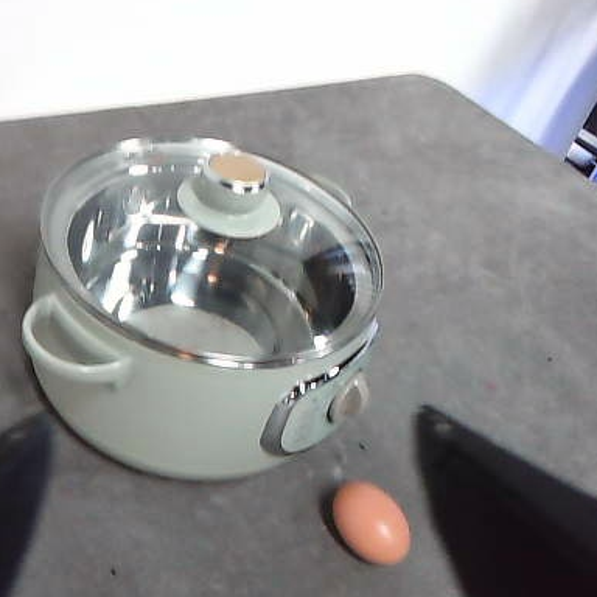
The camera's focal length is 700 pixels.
Operator: Estimate the vertical offset, in the end effector's frame, from the end-effector axis to the egg seen at (372, 526). In cm, please. Use signs: + is up.
Robot: -23.4
Operator: How much does the wrist need to advance for the fingertips to be even with the egg seen at (372, 526) (cm)?
Robot: 26.3
Operator: How far left or right of the fingertips is the egg seen at (372, 526) (cm)? Use signs: + is right.
Robot: +9.0
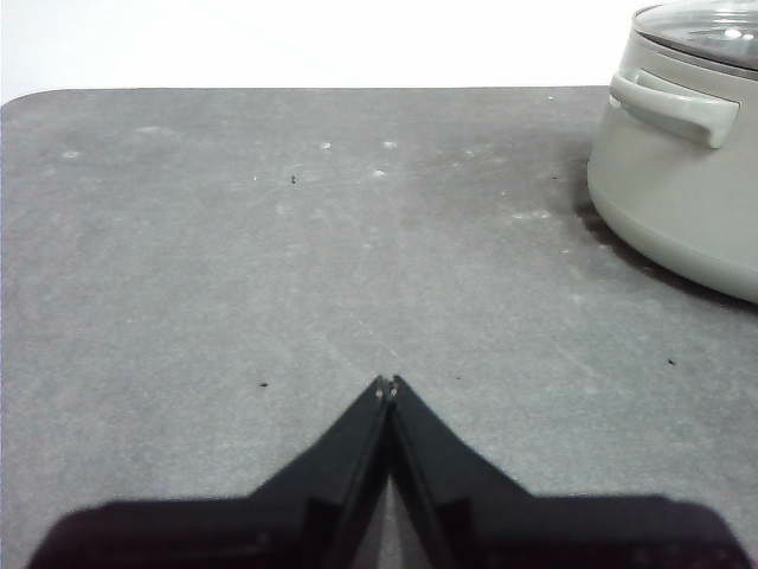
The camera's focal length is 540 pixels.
Operator: Estimate the vertical offset, in the end effector's frame, from the end-effector axis to the lid seen at (732, 36). In cm, please. Count up as positive.
Robot: +10.5
Operator: How much does the wrist need to advance for the fingertips to be even with the lid seen at (732, 36) (cm)?
Robot: 32.1
Operator: How far left or right of the fingertips is the lid seen at (732, 36) (cm)? Count right as positive.
Robot: +25.5
